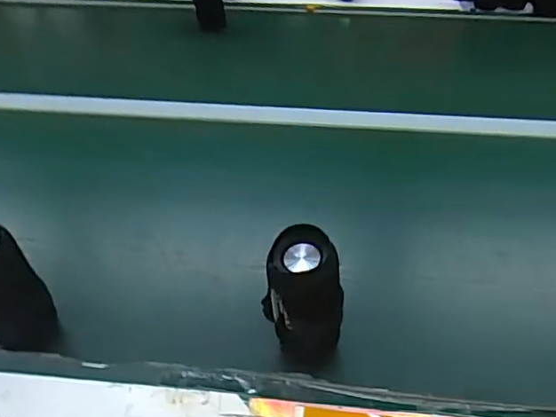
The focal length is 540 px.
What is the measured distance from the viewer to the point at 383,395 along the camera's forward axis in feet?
1.700

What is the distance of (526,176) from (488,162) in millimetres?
66

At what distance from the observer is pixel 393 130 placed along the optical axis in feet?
3.288

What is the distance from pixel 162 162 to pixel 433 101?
35.19 inches

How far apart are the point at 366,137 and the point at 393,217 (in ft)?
0.527

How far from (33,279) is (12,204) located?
834mm

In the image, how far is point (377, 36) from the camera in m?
1.565

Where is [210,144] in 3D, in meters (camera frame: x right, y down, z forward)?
(-0.147, -0.142, 1.183)

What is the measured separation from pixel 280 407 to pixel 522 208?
56.9 cm

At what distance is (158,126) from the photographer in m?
1.186

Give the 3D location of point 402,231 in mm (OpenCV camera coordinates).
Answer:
(233, 42, 999)

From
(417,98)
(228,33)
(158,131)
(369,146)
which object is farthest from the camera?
(417,98)

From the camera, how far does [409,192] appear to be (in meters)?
0.994

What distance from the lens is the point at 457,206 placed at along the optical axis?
0.945 meters

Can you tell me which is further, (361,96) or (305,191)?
(361,96)

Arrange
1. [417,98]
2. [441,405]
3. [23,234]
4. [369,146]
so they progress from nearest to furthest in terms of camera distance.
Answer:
[441,405] < [369,146] < [23,234] < [417,98]

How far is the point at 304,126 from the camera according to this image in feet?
3.531

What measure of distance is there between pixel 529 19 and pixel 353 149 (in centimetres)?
69.2

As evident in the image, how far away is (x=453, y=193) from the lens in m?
0.949

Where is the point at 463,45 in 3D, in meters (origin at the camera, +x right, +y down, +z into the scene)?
(0.548, -0.482, 1.565)

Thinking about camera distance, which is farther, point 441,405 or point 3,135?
point 3,135

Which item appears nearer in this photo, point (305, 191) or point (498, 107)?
point (305, 191)

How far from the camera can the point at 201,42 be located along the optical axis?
150.5 centimetres
